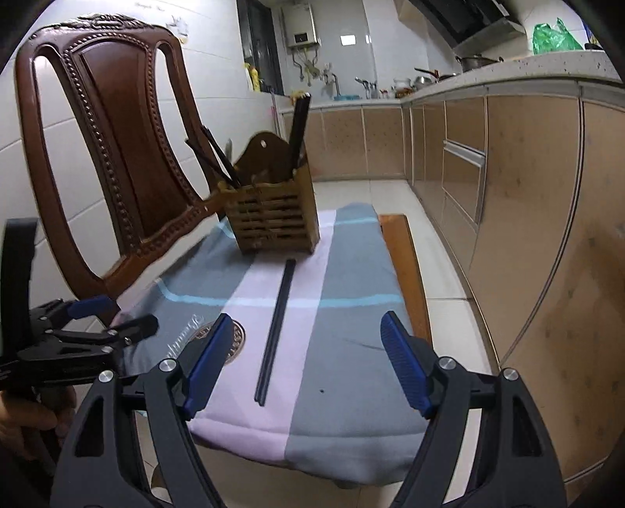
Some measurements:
Query: How far is the wooden slatted utensil holder at (274, 219) from where the picture was taken?
Options: 20.7 cm | 11.3 cm | 38.0 cm
Result: 38.0 cm
Query: Can you measure the surface at (164, 93) to the wooden slatted utensil holder at (274, 219)?
Options: 91.1 cm | 49.0 cm
Result: 91.1 cm
Query: Distance between the surface at (361, 390) and the surface at (395, 233) please
Options: 9.3 cm | 30.2 cm | 16.7 cm | 54.4 cm
Result: 30.2 cm
Query: Is the surface at (293, 141) further back in the scene than the surface at (336, 356)?
Options: Yes | No
Result: Yes
